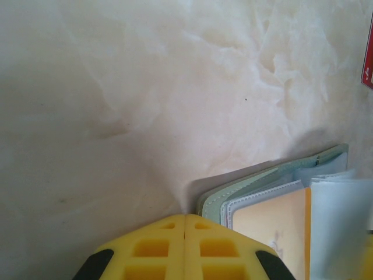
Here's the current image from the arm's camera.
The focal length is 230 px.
Measured point to point, pixel <243, 99> and the yellow-gold credit card at pixel <274, 224> are 0.075 m apart.
The yellow-gold credit card at pixel <274, 224> sits deeper in the scene than pixel <242, 79>, by 0.024 m.
Comparing how far pixel <166, 16> and pixel <243, 99> are from the camera, the farther is pixel <243, 99>.
